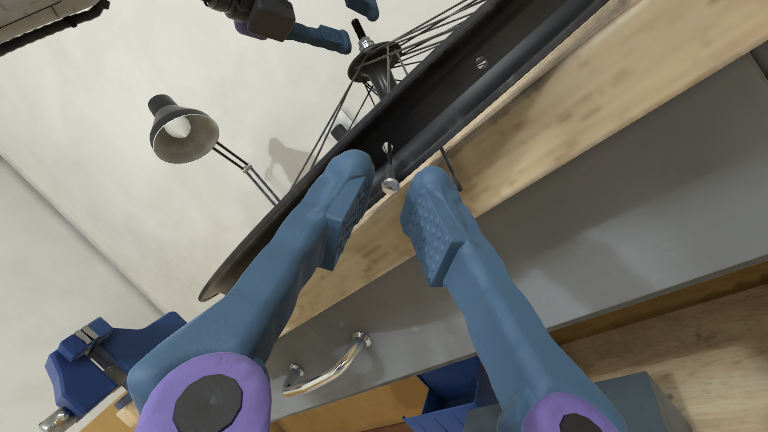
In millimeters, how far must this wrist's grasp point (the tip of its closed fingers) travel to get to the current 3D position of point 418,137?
33

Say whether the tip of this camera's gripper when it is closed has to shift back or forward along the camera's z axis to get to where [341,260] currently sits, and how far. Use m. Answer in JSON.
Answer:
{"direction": "forward", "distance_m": 0.090}

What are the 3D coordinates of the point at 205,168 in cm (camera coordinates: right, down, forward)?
(-60.8, -16.2, 114.6)

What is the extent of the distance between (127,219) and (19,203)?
23.65 inches

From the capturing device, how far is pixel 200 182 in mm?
1187

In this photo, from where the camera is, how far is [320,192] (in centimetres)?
10.6

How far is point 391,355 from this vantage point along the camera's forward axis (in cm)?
33.7

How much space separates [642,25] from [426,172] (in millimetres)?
92

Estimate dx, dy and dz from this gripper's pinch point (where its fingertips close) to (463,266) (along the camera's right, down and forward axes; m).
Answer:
(0.022, 0.026, -0.035)

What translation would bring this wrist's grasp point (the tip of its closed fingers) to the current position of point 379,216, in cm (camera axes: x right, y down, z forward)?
(-0.4, 1.1, 6.2)

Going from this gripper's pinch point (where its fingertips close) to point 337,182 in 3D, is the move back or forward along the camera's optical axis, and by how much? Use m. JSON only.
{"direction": "back", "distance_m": 0.024}

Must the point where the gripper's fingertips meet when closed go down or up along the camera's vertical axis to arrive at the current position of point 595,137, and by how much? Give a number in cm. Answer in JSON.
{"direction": "up", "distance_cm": 2.2}

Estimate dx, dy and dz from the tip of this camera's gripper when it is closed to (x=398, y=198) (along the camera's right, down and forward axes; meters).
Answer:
(0.007, 0.001, 0.052)

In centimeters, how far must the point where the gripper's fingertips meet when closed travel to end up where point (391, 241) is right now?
7.2

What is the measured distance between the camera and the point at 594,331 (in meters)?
0.888

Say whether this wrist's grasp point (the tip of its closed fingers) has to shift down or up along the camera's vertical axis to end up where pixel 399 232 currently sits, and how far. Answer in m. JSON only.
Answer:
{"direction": "down", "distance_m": 0.020}

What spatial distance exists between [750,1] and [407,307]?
26.2cm

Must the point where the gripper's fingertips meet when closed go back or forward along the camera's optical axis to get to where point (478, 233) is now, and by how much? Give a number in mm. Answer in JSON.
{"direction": "back", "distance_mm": 25}

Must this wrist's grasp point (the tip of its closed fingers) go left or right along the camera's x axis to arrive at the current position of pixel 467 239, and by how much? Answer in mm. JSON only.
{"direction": "right", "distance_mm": 24}

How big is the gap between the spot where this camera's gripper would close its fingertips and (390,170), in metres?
0.008
